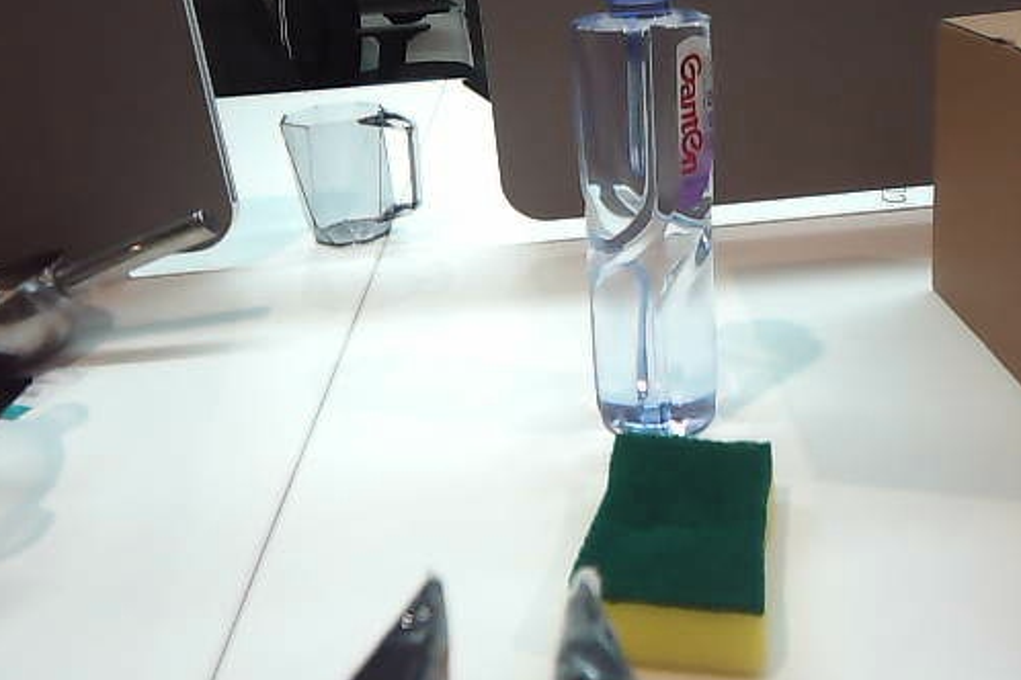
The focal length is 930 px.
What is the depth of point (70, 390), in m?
0.560
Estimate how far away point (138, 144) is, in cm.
66.8
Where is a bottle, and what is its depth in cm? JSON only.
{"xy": [644, 189], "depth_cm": 41.6}
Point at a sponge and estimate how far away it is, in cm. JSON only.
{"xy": [687, 549], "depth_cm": 34.8}
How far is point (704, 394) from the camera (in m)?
0.468
